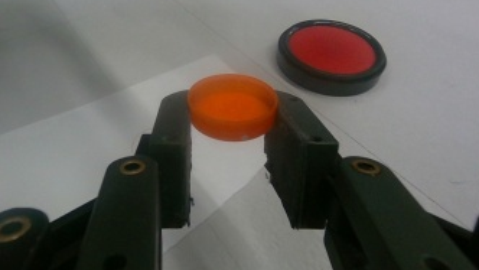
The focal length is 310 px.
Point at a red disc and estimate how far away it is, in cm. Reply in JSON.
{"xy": [331, 48], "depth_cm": 20.8}
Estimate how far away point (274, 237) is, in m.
0.13
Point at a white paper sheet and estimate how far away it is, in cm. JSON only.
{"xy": [49, 158], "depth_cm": 16.5}
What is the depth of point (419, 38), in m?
0.23
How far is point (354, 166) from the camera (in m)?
0.07
